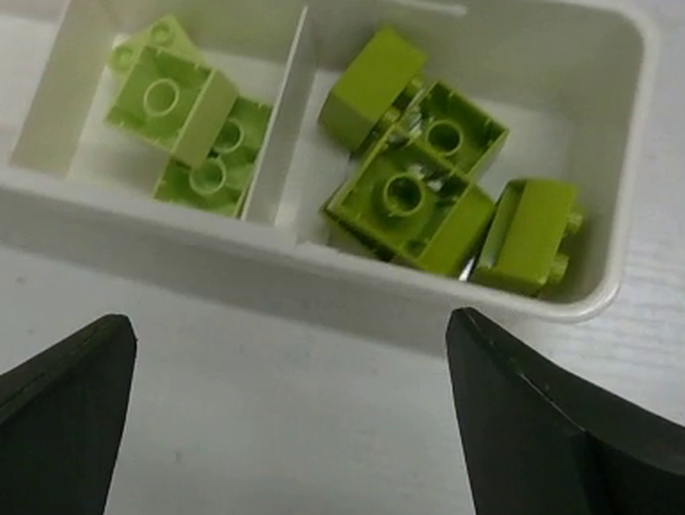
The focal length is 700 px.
Input: Looking at this photo, would you say the point at (11, 485) is nearer to the camera than the point at (185, 283)?
Output: Yep
Input: Could you estimate how far the point at (613, 348) is from the camera in millimetres? Reply in plain English.
Output: About 245 mm from the camera.
Input: The point at (185, 283) is how far from the point at (373, 100) in millimetres? Reply in plain English.
Output: About 98 mm apart.
Input: Find the depth of the point at (373, 100). Give it in millimetres. Reply in plain English.
Output: Its depth is about 232 mm.
Input: The point at (613, 348) from the point at (32, 331), distance in millimetres? Reply in plain English.
Output: I get 212 mm.
Input: quick q: the point at (350, 476) under 500 mm from the cam?
Output: Yep
